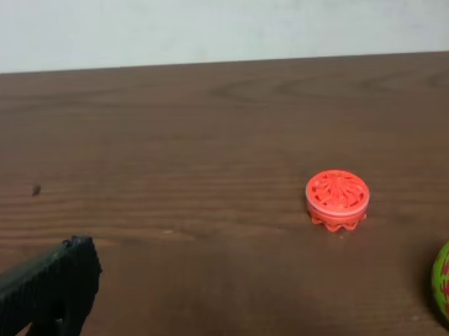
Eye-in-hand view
The orange disc at (336, 190) is at a depth of 33.3cm.
To fit around the orange disc at (336, 190), the fingers should spread 4.9cm.
